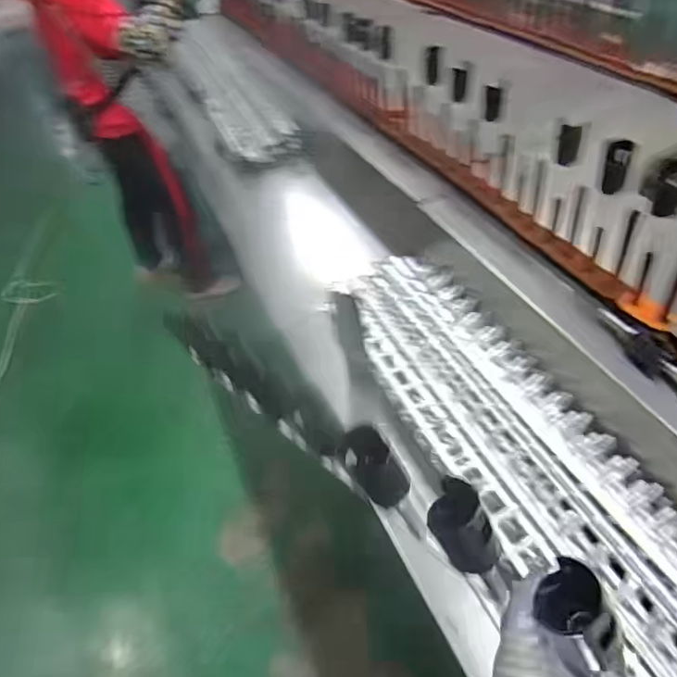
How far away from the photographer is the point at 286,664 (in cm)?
146.8

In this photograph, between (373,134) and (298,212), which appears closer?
(373,134)

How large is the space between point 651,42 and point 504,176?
70.2 centimetres

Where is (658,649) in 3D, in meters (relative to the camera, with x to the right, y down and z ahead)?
(0.389, 0.379, 0.680)

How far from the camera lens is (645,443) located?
802 mm

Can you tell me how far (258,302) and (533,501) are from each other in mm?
1285

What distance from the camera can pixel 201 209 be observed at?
1.988 meters

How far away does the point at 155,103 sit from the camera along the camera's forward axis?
2.225 metres

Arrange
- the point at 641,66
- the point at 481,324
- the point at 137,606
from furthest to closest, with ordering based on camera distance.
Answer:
the point at 137,606 > the point at 641,66 > the point at 481,324

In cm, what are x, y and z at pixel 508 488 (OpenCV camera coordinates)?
(25.6, 22.6, 83.5)

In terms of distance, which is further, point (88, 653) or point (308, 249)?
point (308, 249)

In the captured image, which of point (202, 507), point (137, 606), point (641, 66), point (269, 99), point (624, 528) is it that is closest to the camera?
point (624, 528)

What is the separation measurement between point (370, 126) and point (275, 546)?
1.201 metres

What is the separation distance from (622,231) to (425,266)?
17.88 inches

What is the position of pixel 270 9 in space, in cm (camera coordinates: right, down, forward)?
(-25.1, -122.0, 203.3)

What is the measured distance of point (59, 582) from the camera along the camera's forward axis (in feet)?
5.126

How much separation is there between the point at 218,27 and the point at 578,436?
2121 millimetres

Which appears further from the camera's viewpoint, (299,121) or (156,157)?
(156,157)

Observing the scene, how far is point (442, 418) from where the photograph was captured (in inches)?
36.49

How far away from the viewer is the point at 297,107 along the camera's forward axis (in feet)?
6.152

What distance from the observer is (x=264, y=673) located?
4.814 feet

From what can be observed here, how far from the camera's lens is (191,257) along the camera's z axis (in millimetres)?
2170

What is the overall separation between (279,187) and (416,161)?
1.934ft
